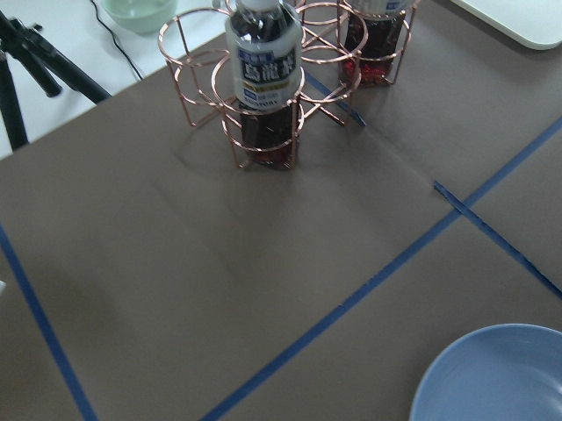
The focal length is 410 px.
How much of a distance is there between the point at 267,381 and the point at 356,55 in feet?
1.178

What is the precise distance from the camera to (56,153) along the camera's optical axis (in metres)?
0.538

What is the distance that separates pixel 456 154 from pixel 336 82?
17.8cm

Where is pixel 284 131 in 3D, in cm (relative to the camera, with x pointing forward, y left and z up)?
(43.5, -0.3, 8.7)

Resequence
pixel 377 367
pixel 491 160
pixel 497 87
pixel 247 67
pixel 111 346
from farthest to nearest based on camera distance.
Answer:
pixel 497 87
pixel 491 160
pixel 111 346
pixel 377 367
pixel 247 67

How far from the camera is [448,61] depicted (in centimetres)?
52.9

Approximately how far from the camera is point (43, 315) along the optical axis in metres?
0.440

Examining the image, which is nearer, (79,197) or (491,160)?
(491,160)

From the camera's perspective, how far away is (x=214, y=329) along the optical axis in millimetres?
414

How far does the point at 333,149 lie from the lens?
49.1cm

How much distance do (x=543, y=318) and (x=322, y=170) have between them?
26.7cm

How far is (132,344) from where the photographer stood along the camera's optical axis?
0.417 metres

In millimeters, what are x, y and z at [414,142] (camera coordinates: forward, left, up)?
(482, -157, 83)

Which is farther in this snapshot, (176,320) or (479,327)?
(176,320)

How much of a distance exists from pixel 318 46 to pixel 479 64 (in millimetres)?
208

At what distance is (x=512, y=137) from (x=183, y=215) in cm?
39.0

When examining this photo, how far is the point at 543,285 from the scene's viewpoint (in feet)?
1.296

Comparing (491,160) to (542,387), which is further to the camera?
(491,160)

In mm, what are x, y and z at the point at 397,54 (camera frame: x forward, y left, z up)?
(539, -153, 209)

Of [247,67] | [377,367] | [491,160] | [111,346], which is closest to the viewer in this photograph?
[247,67]

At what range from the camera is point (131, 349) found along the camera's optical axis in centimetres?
41.5

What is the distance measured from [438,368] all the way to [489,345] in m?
0.053

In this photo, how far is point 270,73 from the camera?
1.149 feet
